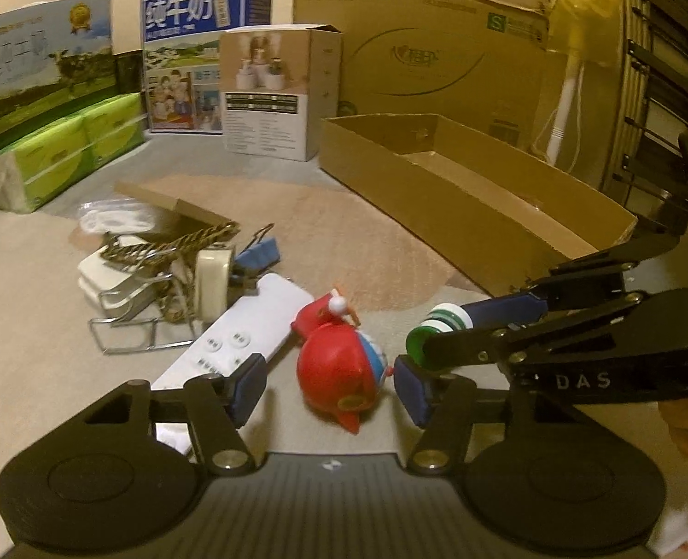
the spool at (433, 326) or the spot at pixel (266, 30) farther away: The spot at pixel (266, 30).
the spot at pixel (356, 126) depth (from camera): 40.3 cm.
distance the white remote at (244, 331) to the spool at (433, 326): 10.3 cm.
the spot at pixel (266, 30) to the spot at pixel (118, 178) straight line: 27.4 cm.
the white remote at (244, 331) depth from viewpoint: 18.5 cm.
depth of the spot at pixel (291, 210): 33.1 cm.
